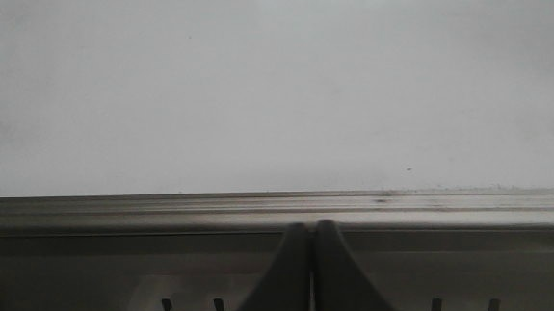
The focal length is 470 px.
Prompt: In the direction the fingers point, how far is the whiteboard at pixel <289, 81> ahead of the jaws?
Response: 16cm

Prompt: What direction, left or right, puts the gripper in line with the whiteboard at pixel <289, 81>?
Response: left

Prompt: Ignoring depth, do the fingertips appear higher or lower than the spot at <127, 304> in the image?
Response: higher

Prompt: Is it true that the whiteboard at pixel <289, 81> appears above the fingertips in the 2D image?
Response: yes

